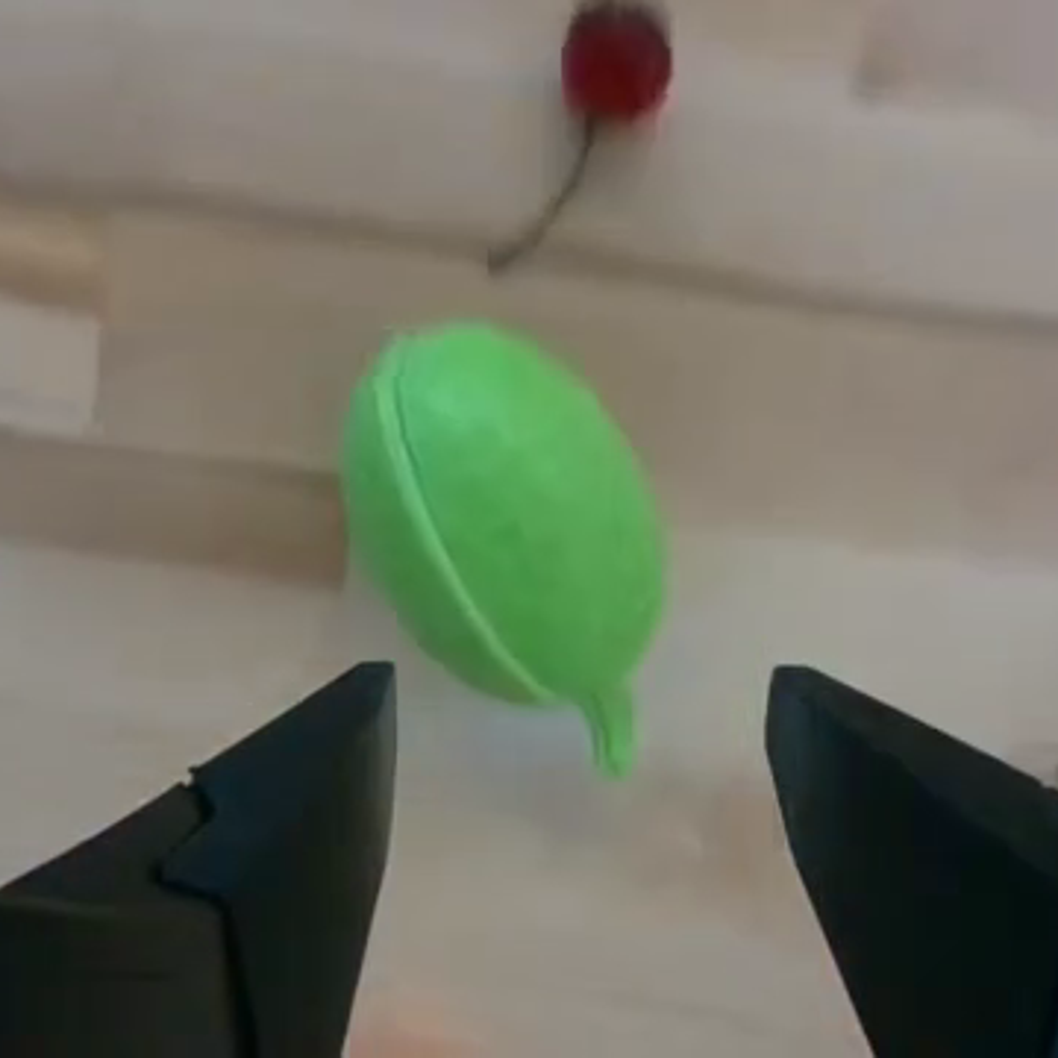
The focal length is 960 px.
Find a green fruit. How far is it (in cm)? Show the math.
Pixel: (506, 515)
Edges: (348, 417), (660, 617)
Size in pixels = √((660 - 348)² + (617 - 417)²) = 371 px
Actual size ≈ 6.2 cm
Distance = focal length · actual size / size in pixels = 960 · 6.2 / 371 = 16.0 cm
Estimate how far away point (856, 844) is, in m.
0.085
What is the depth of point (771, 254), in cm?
18.7
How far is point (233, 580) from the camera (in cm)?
19.0
